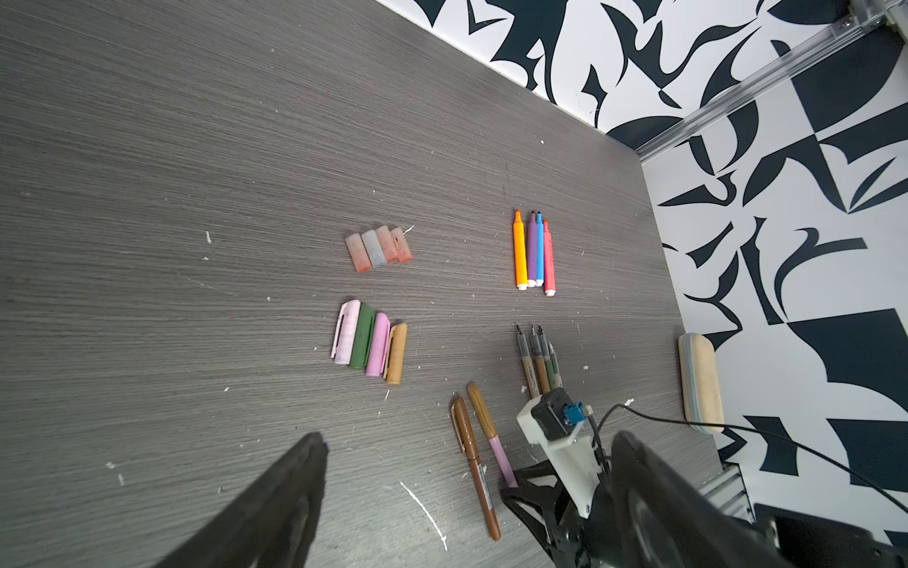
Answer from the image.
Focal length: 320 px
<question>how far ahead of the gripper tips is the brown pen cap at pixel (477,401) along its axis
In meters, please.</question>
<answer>0.199</answer>
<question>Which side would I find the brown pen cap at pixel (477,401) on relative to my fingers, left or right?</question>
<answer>right</answer>
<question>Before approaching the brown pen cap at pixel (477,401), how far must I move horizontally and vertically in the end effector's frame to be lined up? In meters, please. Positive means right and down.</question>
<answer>(0.017, 0.196)</answer>
